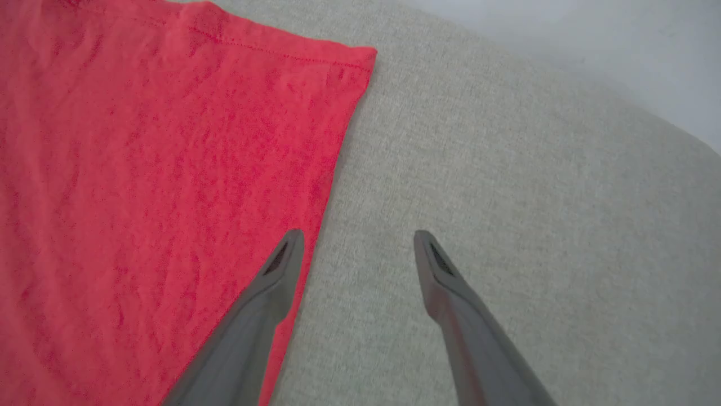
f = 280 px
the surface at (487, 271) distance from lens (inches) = 7.0
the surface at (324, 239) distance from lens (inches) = 6.7
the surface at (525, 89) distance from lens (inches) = 8.6
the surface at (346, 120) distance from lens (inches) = 7.4
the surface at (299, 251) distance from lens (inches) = 3.8
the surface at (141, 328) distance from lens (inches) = 5.8
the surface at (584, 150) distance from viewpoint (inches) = 8.3
